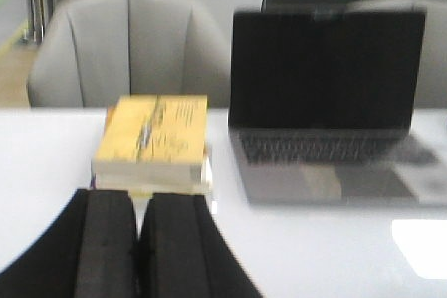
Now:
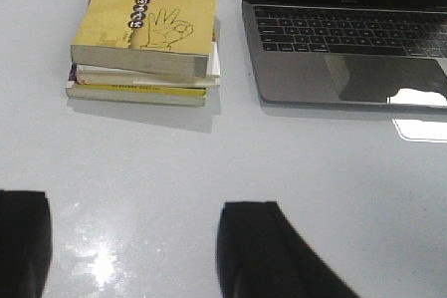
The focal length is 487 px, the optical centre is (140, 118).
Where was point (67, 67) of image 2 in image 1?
[87, 179]
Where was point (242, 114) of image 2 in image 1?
[233, 214]
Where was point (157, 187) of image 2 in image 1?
hidden
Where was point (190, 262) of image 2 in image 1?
out of view
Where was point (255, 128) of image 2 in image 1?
[244, 224]
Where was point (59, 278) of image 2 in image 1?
out of view
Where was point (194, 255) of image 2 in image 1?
out of view
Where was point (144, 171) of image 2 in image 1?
hidden
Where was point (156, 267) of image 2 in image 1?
out of view
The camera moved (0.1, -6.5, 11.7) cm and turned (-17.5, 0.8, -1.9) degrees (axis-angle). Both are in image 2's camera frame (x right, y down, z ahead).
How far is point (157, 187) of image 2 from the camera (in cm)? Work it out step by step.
Same point in image 1: hidden, so can't triangulate
Estimated depth ≈ 45.4 cm
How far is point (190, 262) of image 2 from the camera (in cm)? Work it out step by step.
Same point in image 1: out of view, so can't triangulate
Estimated depth ≈ 39.9 cm
